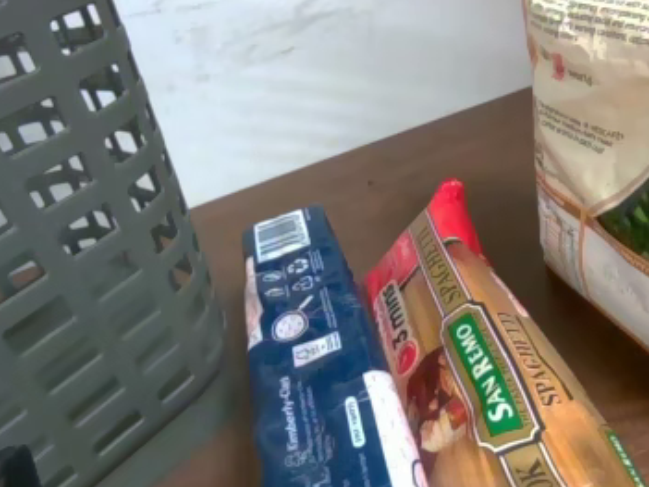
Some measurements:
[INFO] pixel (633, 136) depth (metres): 0.23
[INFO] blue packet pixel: (322, 410)
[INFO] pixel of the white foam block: not in frame
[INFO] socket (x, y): not in the image
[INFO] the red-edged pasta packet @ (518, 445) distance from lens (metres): 0.22
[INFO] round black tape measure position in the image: no round black tape measure in this image
